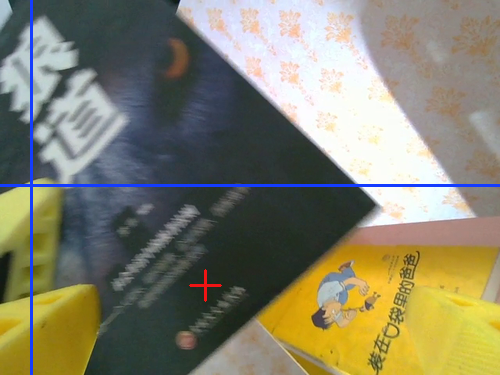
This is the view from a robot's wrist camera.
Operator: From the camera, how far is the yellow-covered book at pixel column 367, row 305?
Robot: approx. 29.6 cm
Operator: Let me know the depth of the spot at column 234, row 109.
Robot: approx. 11.6 cm
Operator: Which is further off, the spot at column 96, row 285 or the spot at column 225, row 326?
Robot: the spot at column 96, row 285
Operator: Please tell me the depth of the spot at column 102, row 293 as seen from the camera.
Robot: approx. 12.5 cm
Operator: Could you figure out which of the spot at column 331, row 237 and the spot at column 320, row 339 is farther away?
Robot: the spot at column 320, row 339
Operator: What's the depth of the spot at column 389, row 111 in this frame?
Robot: approx. 52.0 cm
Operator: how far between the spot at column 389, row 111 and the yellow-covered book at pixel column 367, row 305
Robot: approx. 35.2 cm
